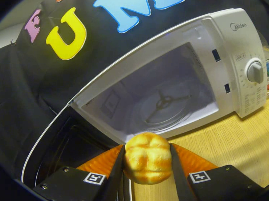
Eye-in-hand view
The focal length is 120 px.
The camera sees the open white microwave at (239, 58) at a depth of 9.8 centimetres.
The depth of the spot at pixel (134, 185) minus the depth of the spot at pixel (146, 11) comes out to -13.8 centimetres.
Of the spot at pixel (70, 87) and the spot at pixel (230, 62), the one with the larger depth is the spot at pixel (70, 87).
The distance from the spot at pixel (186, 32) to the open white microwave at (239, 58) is 8.0 centimetres.
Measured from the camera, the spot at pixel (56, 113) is 79.7 centimetres away.
